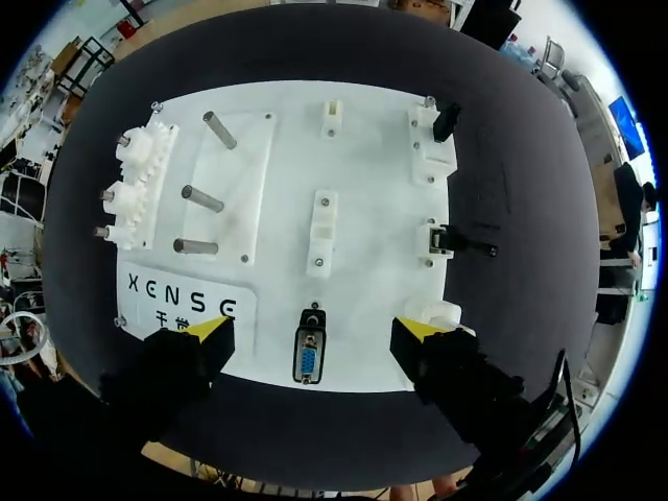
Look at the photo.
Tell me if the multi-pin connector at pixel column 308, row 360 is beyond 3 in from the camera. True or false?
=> True
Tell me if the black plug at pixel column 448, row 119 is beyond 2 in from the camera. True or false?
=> True
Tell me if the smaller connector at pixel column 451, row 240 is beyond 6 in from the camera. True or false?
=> False
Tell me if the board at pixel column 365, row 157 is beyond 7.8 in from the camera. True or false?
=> False
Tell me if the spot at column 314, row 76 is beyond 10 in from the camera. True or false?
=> False
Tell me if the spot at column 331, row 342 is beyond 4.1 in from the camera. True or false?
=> True
